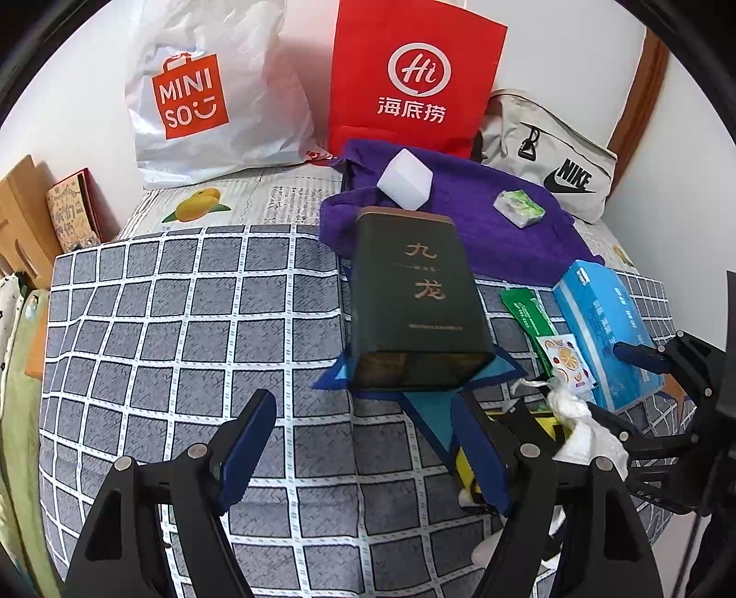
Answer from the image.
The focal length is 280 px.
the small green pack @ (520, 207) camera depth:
31 centimetres
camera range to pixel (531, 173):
36 centimetres
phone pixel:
phone not found
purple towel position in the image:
(483, 221)
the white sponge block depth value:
26 centimetres
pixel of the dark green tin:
(414, 299)
